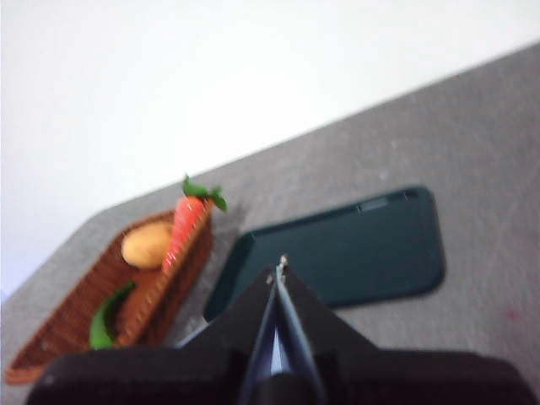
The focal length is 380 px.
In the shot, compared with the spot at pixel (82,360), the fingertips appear higher.
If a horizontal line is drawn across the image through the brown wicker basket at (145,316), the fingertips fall above it.
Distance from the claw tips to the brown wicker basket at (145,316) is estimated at 0.307 metres.
